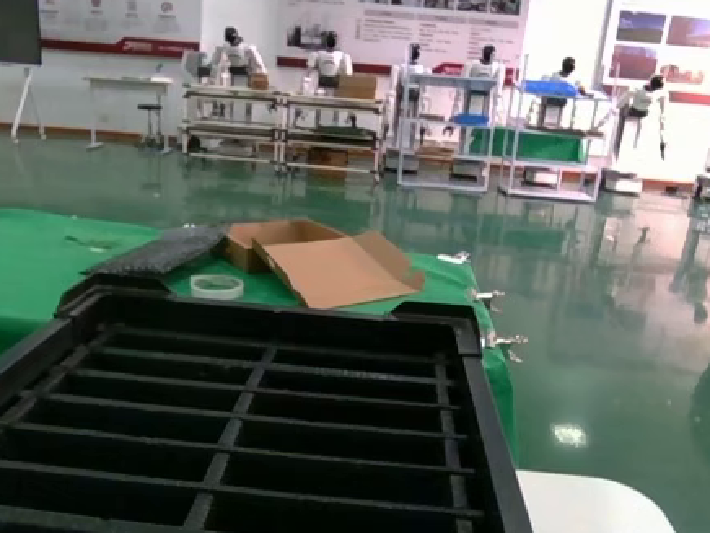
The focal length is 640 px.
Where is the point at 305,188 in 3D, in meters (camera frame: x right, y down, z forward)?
(-0.447, -0.703, 5.789)

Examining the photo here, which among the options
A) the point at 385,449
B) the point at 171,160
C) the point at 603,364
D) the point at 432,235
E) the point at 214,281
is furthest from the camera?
the point at 171,160

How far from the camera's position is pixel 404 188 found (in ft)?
20.34

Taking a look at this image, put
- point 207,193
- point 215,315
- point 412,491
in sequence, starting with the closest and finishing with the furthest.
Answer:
point 412,491
point 215,315
point 207,193

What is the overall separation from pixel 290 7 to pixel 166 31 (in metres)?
1.33

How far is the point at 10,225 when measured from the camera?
1.35 m

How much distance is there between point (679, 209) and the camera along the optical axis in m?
6.54

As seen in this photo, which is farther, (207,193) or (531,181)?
(531,181)

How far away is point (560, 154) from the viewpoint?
6241 millimetres

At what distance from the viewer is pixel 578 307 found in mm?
3680

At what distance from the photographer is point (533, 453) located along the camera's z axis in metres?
2.17

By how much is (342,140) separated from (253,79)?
1173mm

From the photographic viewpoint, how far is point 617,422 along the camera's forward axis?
2426mm

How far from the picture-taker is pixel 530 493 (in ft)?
1.93

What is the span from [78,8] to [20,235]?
6350 millimetres

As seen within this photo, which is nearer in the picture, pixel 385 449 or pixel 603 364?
pixel 385 449

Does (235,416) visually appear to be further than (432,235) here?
No

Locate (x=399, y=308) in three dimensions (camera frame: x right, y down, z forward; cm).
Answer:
(3.8, 3.6, 54.3)

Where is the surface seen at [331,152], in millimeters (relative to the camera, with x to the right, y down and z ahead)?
(-243, -1172, 6619)

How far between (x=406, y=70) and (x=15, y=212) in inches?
217.00

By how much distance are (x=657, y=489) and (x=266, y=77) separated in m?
5.61

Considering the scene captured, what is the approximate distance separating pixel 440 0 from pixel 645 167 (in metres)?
2.78

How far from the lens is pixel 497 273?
4.05m
